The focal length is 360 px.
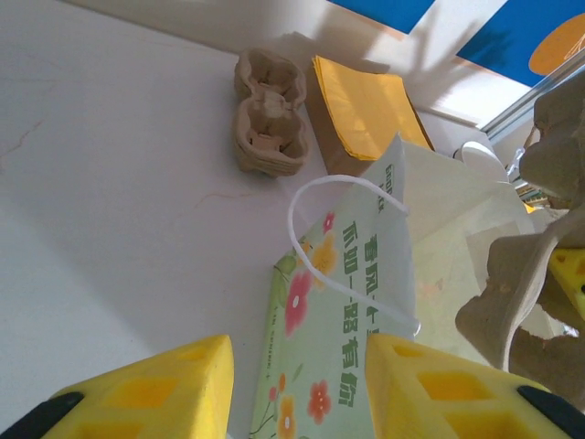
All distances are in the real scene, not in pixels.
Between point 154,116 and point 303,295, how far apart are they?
13.20 inches

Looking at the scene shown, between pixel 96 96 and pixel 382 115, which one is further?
pixel 382 115

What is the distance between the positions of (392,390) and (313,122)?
0.579 meters

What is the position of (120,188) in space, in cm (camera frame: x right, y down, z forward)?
(-20.5, -3.6, 42.4)

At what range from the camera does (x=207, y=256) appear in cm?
43.2

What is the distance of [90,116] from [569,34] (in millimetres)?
872

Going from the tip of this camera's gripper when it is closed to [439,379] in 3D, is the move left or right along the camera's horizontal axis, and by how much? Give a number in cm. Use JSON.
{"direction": "right", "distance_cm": 2.7}

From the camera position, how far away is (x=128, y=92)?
0.493m

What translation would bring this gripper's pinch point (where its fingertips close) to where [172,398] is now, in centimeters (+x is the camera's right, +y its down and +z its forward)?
(-2.3, -0.3, -2.9)

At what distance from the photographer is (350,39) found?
2.172 ft

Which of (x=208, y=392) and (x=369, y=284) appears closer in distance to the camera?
(x=208, y=392)

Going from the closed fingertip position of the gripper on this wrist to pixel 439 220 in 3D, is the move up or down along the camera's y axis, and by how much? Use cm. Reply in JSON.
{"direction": "up", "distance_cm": 3.3}

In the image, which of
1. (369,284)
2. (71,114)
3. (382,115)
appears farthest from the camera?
(382,115)

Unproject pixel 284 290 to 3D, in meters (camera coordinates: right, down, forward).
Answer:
(-0.009, 0.077, 0.387)

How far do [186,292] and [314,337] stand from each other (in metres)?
0.182

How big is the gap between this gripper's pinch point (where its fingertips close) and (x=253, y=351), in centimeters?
33.4

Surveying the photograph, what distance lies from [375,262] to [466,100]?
770 millimetres

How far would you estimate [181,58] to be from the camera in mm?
569

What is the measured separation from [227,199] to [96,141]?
174mm

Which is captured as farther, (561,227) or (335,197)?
(335,197)

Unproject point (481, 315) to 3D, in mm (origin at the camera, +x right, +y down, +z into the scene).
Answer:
(102, 52, 193)

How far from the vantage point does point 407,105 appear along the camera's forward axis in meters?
0.682

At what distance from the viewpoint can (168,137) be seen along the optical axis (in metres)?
0.487

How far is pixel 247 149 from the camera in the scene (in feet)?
1.480

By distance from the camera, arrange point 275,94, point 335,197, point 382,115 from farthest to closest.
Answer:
point 382,115
point 335,197
point 275,94

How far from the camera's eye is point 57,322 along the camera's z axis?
33.6cm

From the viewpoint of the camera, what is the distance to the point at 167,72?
0.542 m
